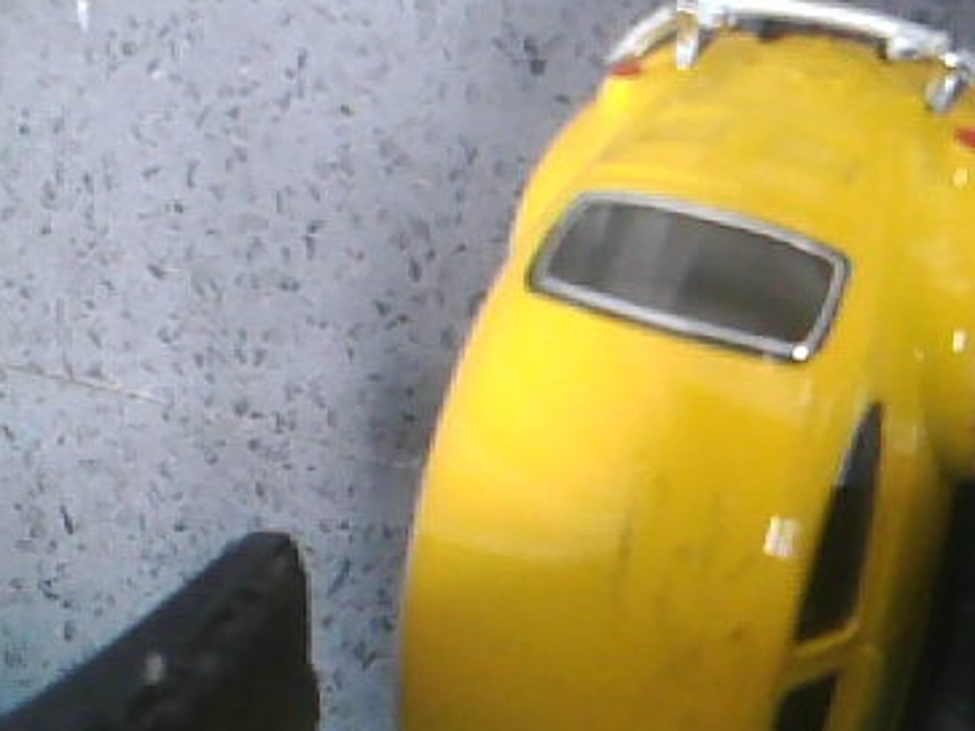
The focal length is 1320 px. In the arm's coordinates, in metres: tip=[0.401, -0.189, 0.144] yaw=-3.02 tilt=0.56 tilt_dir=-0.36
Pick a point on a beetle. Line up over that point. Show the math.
Beetle: at (691, 525)
Going straight down, the gripper lands at: (631, 685)
Offset right in the picture ≈ 0.009 m
Offset up in the picture ≈ 0.019 m
Picture right, in the arm's axes = (cos(yaw), sin(yaw)) = (cos(-3.02), sin(-3.02)) = (-0.993, -0.121)
Picture up, in the arm's axes = (-sin(yaw), cos(yaw)) = (0.121, -0.993)
Move = offset right × picture right + offset up × picture up = 0.009 × (-0.993, -0.121) + 0.019 × (0.121, -0.993) = (-0.007, -0.020) m
Goal = tip + move = (0.401, -0.189) + (-0.007, -0.020) = (0.394, -0.209) m
Distance to move = √((-0.007)² + (-0.020)²) = 0.021 m
Lined up to begin with (within 0.02 m)? 0.021 ≥ 0.02, so no
